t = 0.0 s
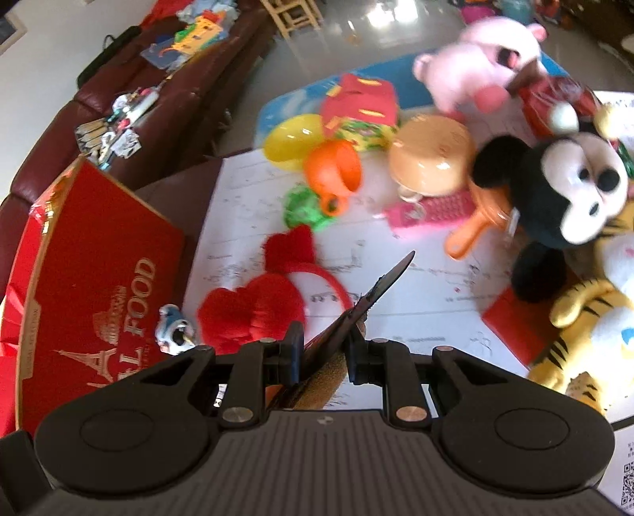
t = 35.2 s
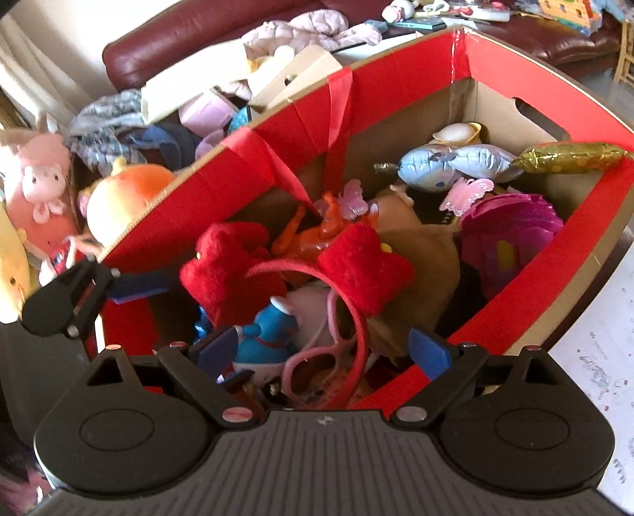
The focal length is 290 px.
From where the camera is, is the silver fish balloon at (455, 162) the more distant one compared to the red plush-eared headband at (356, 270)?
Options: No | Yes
Yes

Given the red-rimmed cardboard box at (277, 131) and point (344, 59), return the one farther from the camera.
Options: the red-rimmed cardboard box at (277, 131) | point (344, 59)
point (344, 59)

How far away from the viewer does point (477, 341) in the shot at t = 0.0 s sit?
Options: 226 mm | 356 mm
226 mm

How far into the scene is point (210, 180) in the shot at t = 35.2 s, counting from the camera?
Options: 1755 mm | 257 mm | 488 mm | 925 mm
257 mm

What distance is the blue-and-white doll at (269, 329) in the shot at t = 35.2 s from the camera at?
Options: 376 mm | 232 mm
232 mm

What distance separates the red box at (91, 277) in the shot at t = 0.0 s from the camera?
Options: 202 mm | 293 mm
293 mm

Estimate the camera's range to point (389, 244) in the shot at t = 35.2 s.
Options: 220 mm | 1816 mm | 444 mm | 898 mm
220 mm

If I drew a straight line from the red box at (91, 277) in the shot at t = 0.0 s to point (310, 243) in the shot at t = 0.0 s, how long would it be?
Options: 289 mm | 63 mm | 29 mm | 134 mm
289 mm

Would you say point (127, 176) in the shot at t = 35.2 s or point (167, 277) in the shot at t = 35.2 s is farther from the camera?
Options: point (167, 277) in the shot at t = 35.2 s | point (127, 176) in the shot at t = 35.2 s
point (127, 176) in the shot at t = 35.2 s

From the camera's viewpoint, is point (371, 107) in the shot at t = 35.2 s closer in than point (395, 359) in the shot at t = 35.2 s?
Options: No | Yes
No

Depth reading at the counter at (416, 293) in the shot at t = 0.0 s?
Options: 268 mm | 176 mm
268 mm

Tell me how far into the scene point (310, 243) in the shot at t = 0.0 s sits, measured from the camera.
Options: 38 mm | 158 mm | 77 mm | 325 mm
325 mm

